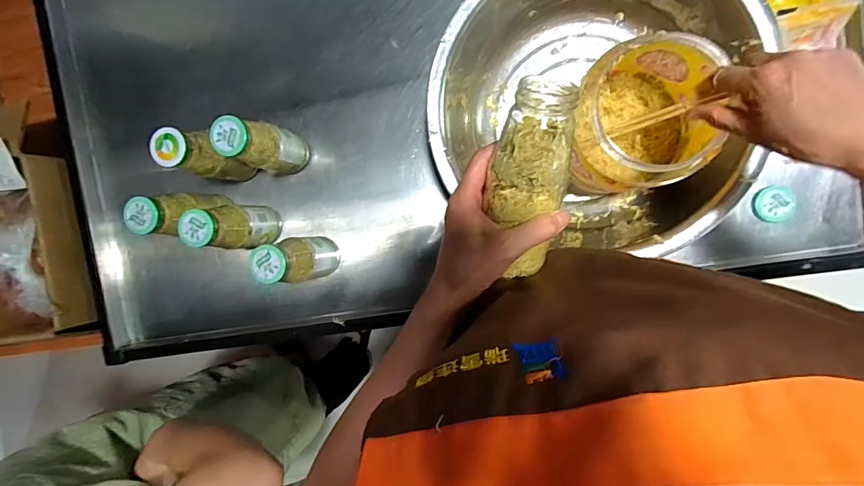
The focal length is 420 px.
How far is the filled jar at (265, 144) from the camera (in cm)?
59.3
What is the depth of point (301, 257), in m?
0.578
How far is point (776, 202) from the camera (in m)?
0.568
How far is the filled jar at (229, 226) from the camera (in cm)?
61.0
